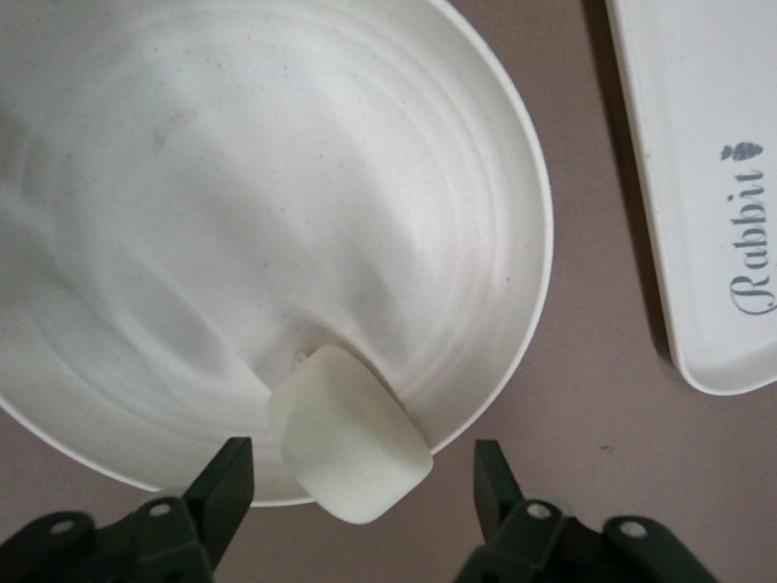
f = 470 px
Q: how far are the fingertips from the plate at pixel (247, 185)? Roughly 11 centimetres.
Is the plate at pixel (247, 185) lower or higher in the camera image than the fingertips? Higher.
